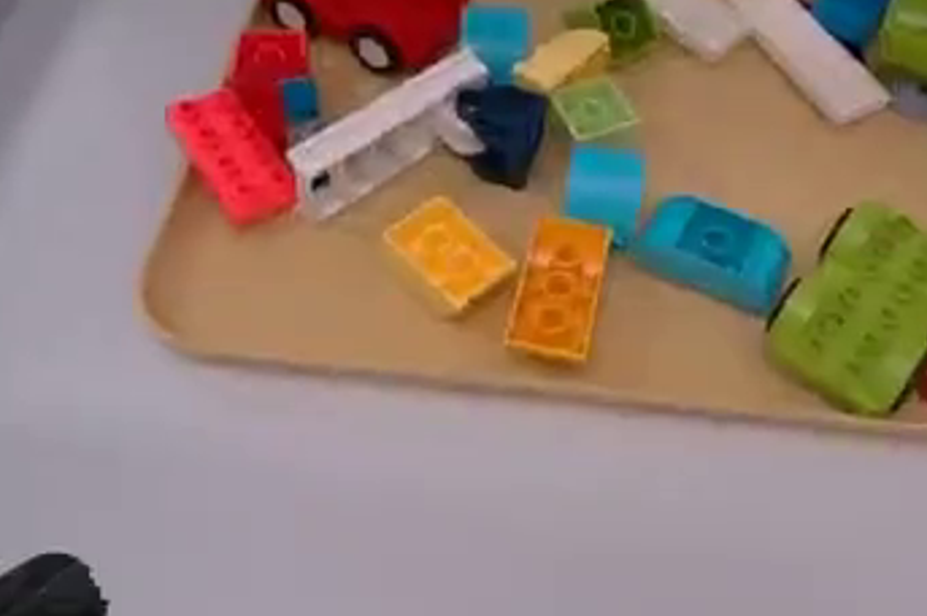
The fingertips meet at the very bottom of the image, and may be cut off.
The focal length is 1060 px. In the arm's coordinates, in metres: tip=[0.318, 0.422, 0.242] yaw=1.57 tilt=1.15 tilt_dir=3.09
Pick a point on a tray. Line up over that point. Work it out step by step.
Tray: at (677, 379)
Going straight down, the gripper lands: below the image
Offset right in the image ≈ 0.059 m
Offset up in the image ≈ 0.193 m
Image right, in the arm's axes = (cos(yaw), sin(yaw)) = (cos(1.57), sin(1.57)) = (0.001, 1.000)
Image up, in the arm's axes = (-sin(yaw), cos(yaw)) = (-1.000, 0.001)
Move = offset right · image right + offset up · image up = 0.059 · (0.001, 1.000) + 0.193 · (-1.000, 0.001) = (-0.193, 0.059) m
Goal = tip + move = (0.318, 0.422) + (-0.193, 0.059) = (0.125, 0.481) m
Distance to move = √((-0.193)² + 0.059²) = 0.202 m
Already lined up (within 0.02 m)? 0.202 ≥ 0.02, so no
